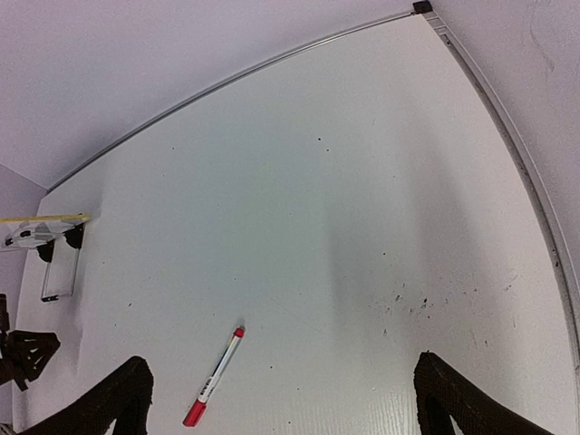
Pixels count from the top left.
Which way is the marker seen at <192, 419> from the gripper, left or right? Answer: Left, judging by the image.
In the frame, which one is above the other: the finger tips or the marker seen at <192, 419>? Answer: In the frame, the finger tips are above the marker seen at <192, 419>.
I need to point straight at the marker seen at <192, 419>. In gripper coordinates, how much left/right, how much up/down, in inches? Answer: To line the gripper up with the marker seen at <192, 419> in its own frame, it should move 4.2 in to the left and 10.0 in down.
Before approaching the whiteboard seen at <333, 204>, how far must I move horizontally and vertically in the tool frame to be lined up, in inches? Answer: Go 2.1 in to the right and 2.0 in down.
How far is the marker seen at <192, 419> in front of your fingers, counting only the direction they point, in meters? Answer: 0.104 m or so.
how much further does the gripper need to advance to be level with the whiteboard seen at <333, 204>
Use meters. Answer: Still 0.247 m.
